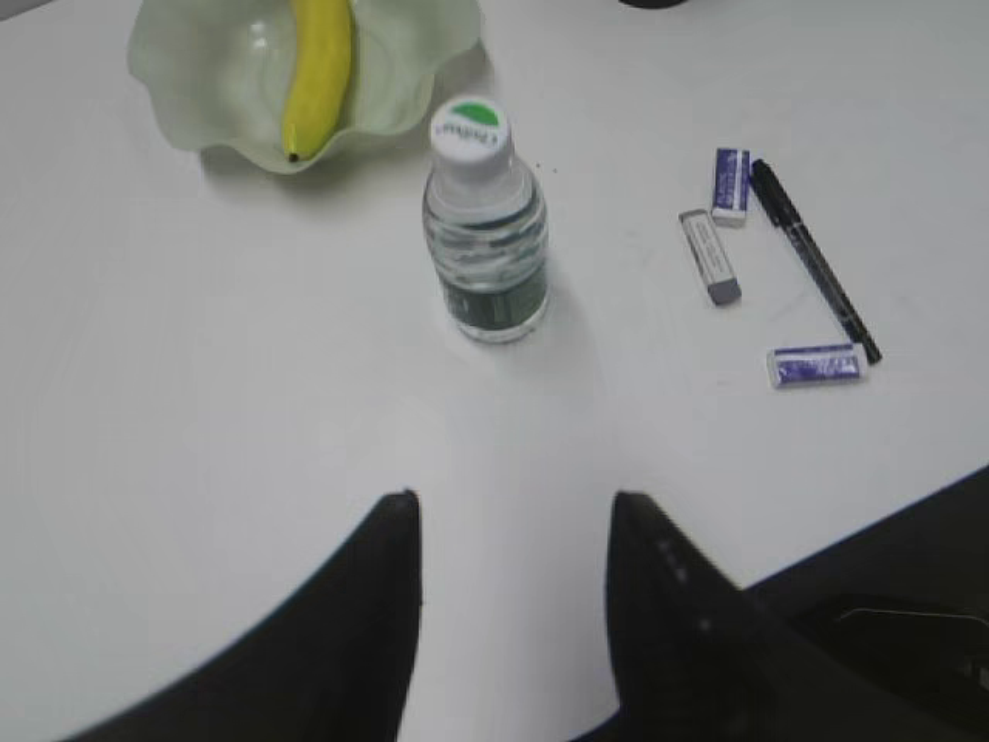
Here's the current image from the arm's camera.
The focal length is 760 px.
Q1. Tell me whether the banana is left or right of the end effector.
A1. left

Q2. How far should I advance the hand so its fingertips are level with the banana? Round it.
A2. about 40 centimetres

Q3. Which ways, and how much each, should the gripper shift so its fingertips land on the bottle at (482, 201)? Round it.
A3. 1 centimetre to the left, 1 centimetre up and 21 centimetres forward

